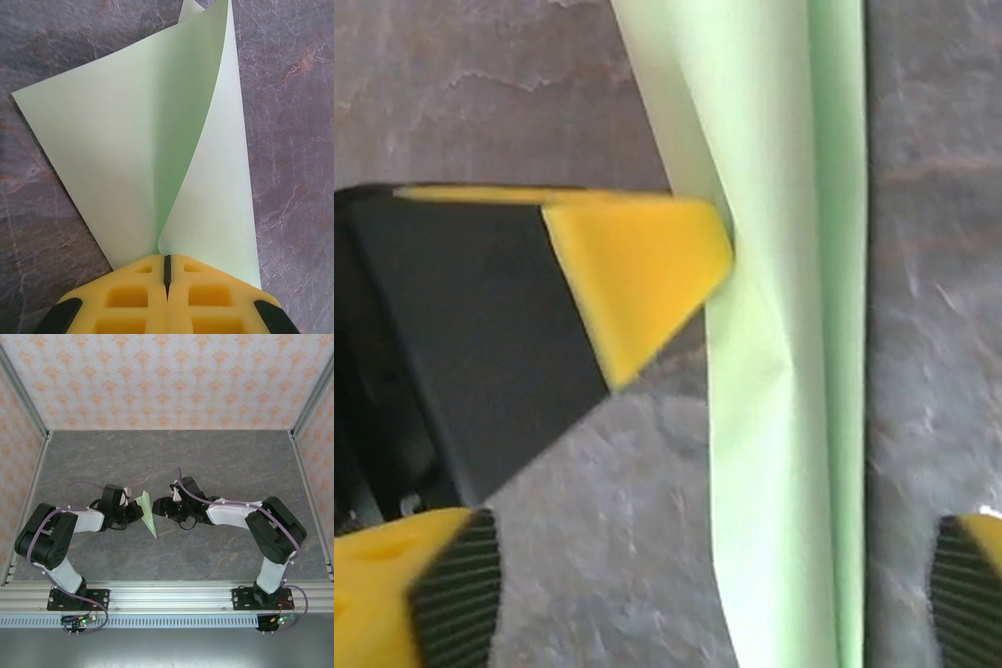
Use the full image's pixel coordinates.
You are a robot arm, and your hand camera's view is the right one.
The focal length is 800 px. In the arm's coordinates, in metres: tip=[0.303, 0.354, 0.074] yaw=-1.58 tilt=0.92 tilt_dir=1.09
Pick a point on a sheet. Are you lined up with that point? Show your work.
Sheet: at (777, 133)
Where the gripper would land if lowered straight down: (975, 443)
Gap right in the image ≈ -0.035 m
Gap up in the image ≈ 0.052 m
Image right, in the arm's axes = (cos(yaw), sin(yaw)) = (cos(-1.58), sin(-1.58)) = (-0.009, -1.000)
Image up, in the arm's axes = (-sin(yaw), cos(yaw)) = (1.000, -0.009)
Move = gap right * image right + gap up * image up = -0.035 * (-0.009, -1.000) + 0.052 * (1.000, -0.009) = (0.052, 0.035) m
New position = tip + move = (0.303, 0.354) + (0.052, 0.035) = (0.355, 0.389) m
Length of the move = sqrt(0.052^2 + 0.035^2) = 0.063 m
Lined up (within 0.02 m)? 0.063 >= 0.02, so no
